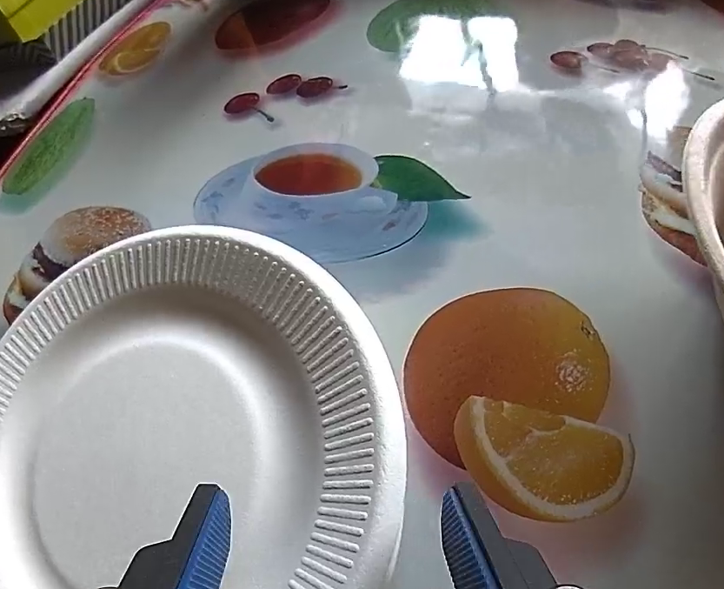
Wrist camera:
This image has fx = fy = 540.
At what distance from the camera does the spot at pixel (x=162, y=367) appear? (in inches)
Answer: 6.9 inches.
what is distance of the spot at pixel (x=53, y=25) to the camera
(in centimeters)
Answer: 41.0 centimeters.
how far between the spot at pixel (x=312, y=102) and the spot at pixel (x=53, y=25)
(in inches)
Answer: 13.8 inches.
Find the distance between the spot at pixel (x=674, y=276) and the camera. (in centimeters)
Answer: 16.4 centimeters.
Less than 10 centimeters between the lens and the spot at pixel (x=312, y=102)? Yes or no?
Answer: No.
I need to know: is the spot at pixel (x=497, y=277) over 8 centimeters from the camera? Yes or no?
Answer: Yes.
